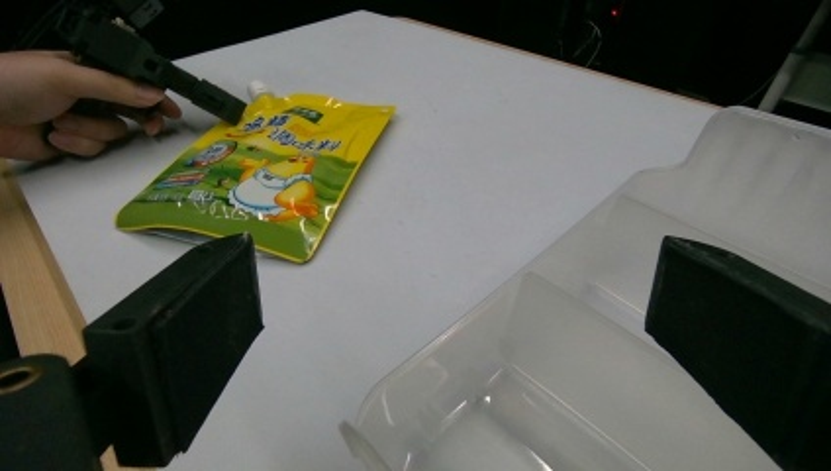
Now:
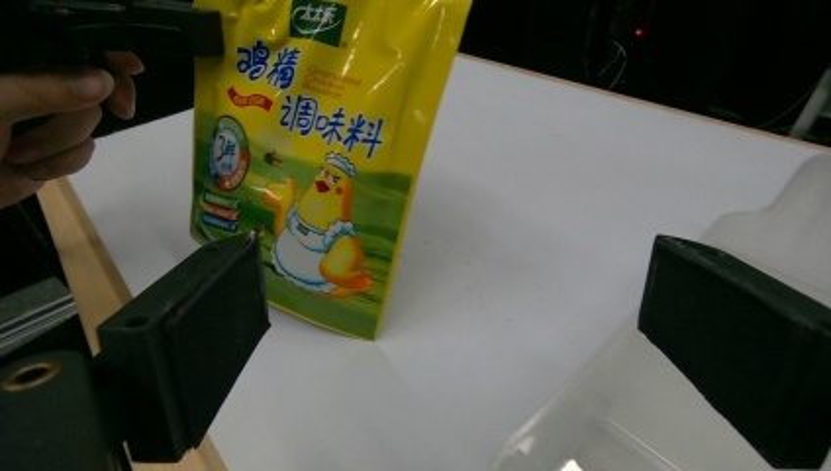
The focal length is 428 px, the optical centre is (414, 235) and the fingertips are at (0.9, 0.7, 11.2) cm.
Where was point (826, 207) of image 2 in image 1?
[733, 161]
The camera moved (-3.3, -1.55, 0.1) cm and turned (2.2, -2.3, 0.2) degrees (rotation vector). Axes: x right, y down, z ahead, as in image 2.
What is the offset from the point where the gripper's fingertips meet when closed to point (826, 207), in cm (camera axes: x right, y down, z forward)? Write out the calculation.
In image 1: (733, 161)
Lens distortion: small
Without the rotation = (733, 161) rotated by (-2.2, 2.3, -0.2) degrees = (758, 175)
Disparity in x = 758 - 826 = -68 px
Pixels from centre = 758 - 414 = 344 px
Depth = (focal length · move right - pixels from centre · move ahead) / disparity = (428 · (-3.3) - 344 · 0.1) / (-68) = (-1412.4 - 34.4) / (-68) = -1446.8 / (-68) = 21.3 cm
Right of the camera ≈ 20.7 cm
Down from the camera ≈ -1.4 cm
From the fingertips = (right, down, depth) - fingertips = (20.7, -1.4, 21.3) - (0.9, 0.7, 11.2) = (19.8, -2.1, 10.1) cm
Between the fingers? no
